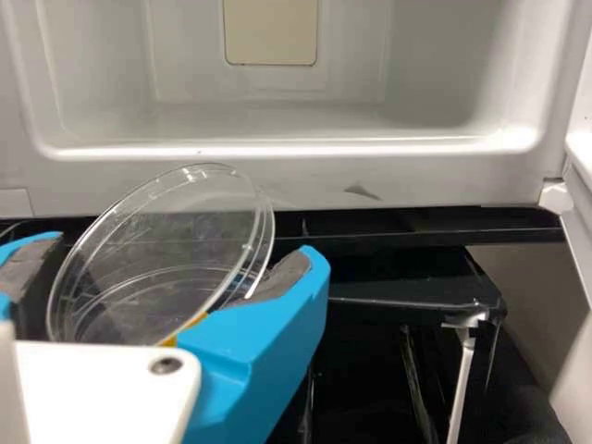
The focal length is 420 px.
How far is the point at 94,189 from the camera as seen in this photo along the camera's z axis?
218mm

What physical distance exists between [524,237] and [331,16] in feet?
1.077

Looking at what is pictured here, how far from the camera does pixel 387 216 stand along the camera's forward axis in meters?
0.254

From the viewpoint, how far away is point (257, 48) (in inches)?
18.08

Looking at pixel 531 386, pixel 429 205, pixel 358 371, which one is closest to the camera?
pixel 429 205

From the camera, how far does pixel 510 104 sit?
0.844ft

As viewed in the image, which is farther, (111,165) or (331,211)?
(331,211)

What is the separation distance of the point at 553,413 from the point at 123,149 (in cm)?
33.5

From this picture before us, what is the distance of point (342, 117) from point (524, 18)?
0.194 meters

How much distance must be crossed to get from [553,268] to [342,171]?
0.652 feet

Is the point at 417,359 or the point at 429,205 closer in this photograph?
the point at 429,205

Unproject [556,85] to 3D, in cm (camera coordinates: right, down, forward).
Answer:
(14.2, -7.4, 22.6)

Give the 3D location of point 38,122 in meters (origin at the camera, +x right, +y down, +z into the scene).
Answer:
(-0.127, -0.049, 0.207)

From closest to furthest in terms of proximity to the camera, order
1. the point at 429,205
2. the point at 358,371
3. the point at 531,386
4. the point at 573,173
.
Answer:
1. the point at 573,173
2. the point at 429,205
3. the point at 531,386
4. the point at 358,371

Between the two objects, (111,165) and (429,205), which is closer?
(111,165)

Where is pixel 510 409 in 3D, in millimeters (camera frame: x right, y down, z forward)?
(151, 132, 294)

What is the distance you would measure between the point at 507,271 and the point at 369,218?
0.206 m

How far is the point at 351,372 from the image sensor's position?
386mm

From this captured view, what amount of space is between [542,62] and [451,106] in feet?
0.338

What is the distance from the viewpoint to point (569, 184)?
0.679ft

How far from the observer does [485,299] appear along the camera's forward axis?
0.735 ft

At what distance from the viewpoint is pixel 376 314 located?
226 mm

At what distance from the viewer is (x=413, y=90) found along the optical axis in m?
0.411
